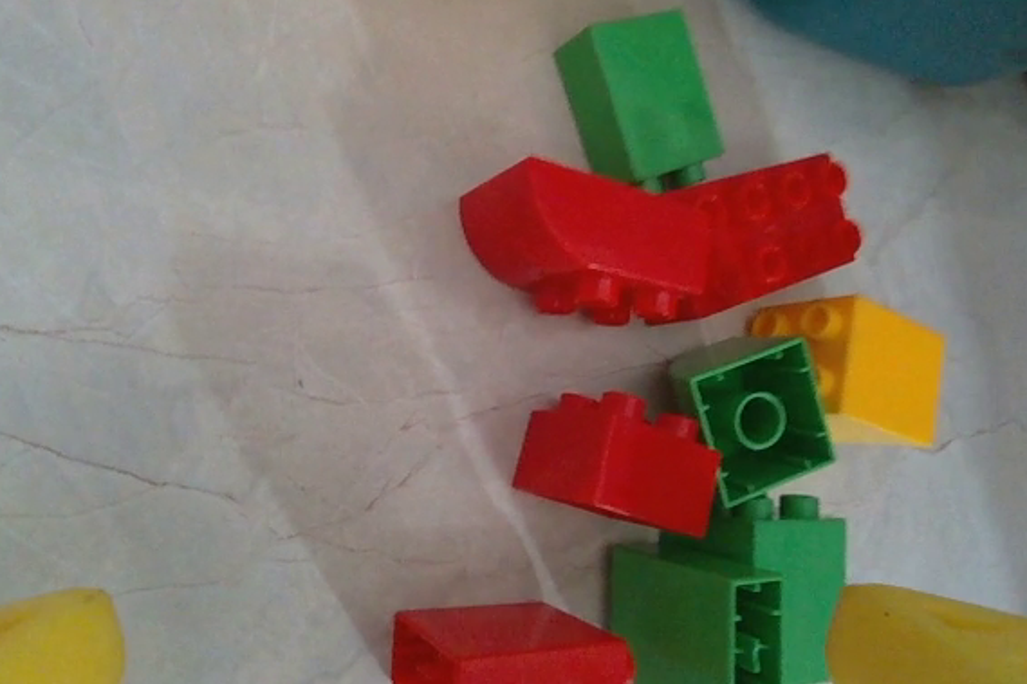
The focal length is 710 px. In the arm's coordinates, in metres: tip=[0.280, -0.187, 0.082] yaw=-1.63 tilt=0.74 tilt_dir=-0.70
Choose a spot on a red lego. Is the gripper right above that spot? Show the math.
Red lego: pixel (491, 672)
Going straight down, the gripper lands at: (329, 558)
Error right in the picture ~ 0.021 m
Error up in the picture ~ -0.018 m
Picture right, in the arm's axes = (cos(yaw), sin(yaw)) = (cos(-1.63), sin(-1.63)) = (-0.059, -0.998)
Picture up, in the arm's axes = (-sin(yaw), cos(yaw)) = (0.998, -0.059)
Move = error right * picture right + error up * picture up = 0.021 * (-0.059, -0.998) + (-0.018) * (0.998, -0.059) = (-0.019, -0.020) m
New position = tip + move = (0.280, -0.187) + (-0.019, -0.020) = (0.261, -0.207) m
Distance to move = sqrt((-0.019)**2 + (-0.020)**2) = 0.028 m
Lined up (within 0.02 m)? 0.028 >= 0.02, so no
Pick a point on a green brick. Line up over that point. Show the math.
Green brick: pixel (632, 76)
Going straight down, the gripper lands at: (329, 558)
Error right in the picture ~ 0.066 m
Error up in the picture ~ 0.111 m
Picture right, in the arm's axes = (cos(yaw), sin(yaw)) = (cos(-1.63), sin(-1.63)) = (-0.059, -0.998)
Picture up, in the arm's axes = (-sin(yaw), cos(yaw)) = (0.998, -0.059)
Move = error right * picture right + error up * picture up = 0.066 * (-0.059, -0.998) + 0.111 * (0.998, -0.059) = (0.107, -0.072) m
New position = tip + move = (0.280, -0.187) + (0.107, -0.072) = (0.387, -0.259) m
Distance to move = sqrt(0.107**2 + (-0.072)**2) = 0.129 m
Lined up before the move (within 0.02 m)? 0.129 >= 0.02, so no
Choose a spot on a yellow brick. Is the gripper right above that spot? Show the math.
Yellow brick: pixel (878, 360)
Going straight down, the gripper lands at: (329, 558)
Error right in the picture ~ 0.131 m
Error up in the picture ~ 0.044 m
Picture right, in the arm's axes = (cos(yaw), sin(yaw)) = (cos(-1.63), sin(-1.63)) = (-0.059, -0.998)
Picture up, in the arm's axes = (-sin(yaw), cos(yaw)) = (0.998, -0.059)
Move = error right * picture right + error up * picture up = 0.131 * (-0.059, -0.998) + 0.044 * (0.998, -0.059) = (0.036, -0.133) m
New position = tip + move = (0.280, -0.187) + (0.036, -0.133) = (0.316, -0.320) m
Distance to move = sqrt(0.036**2 + (-0.133)**2) = 0.138 m
Lined up (within 0.02 m)? 0.138 >= 0.02, so no
